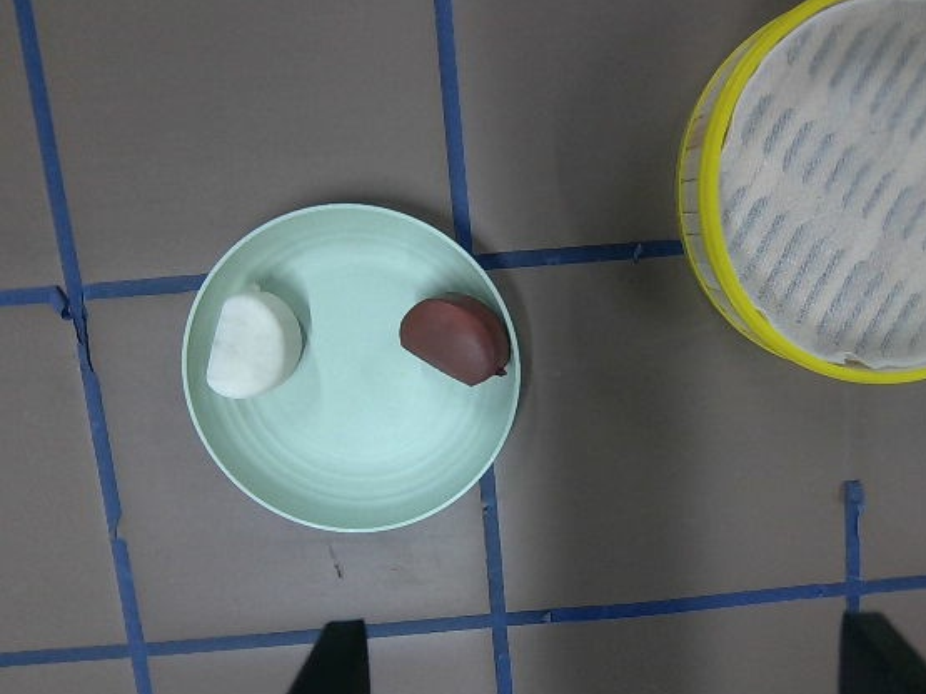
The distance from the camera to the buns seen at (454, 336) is forty-four centimetres.
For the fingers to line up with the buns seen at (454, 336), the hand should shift six centimetres left.
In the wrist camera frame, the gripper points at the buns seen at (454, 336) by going up.
